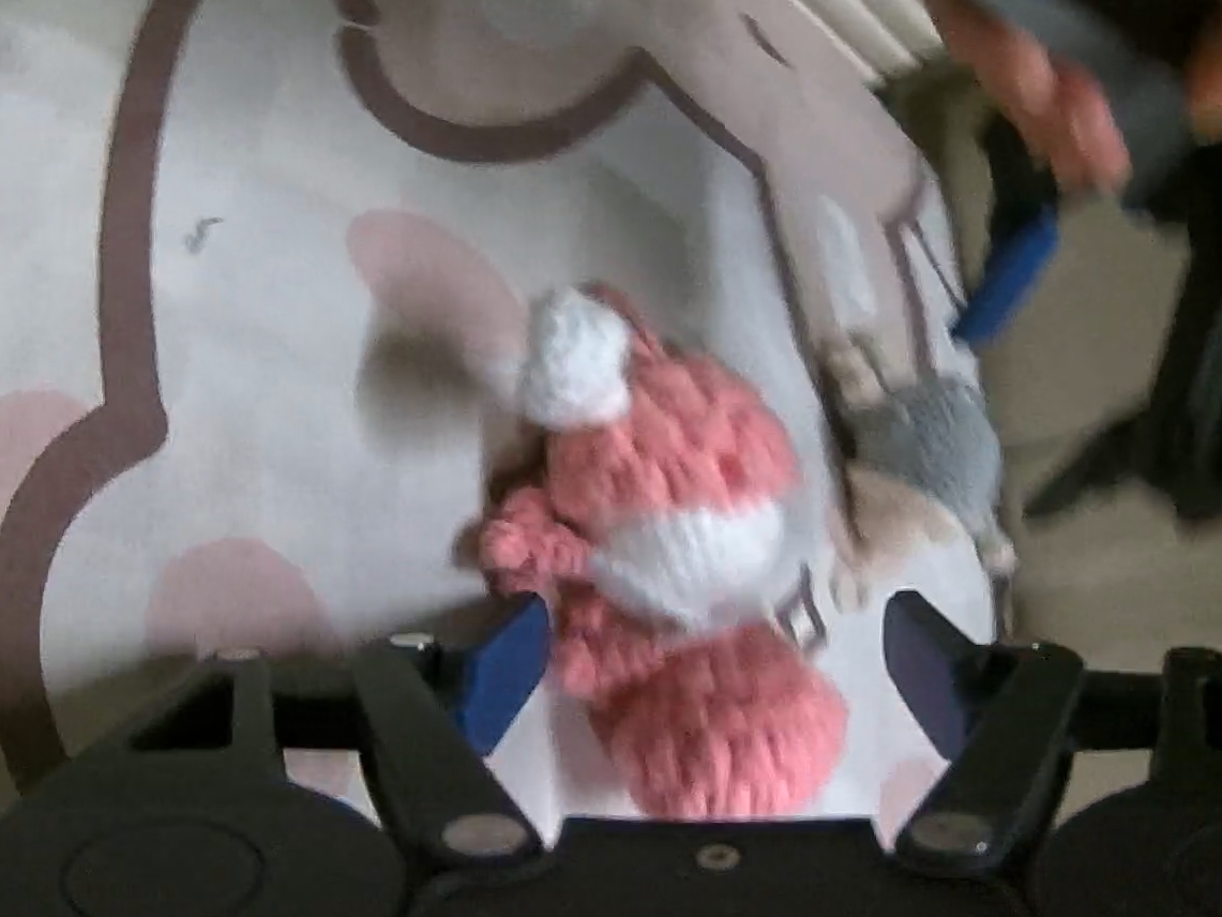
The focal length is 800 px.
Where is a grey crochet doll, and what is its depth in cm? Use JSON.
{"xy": [924, 461], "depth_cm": 25.9}
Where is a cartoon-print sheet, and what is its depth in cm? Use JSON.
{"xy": [228, 147], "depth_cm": 13.8}
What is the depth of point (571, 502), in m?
0.16
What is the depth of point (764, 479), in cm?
16.5
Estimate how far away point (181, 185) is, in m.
0.13
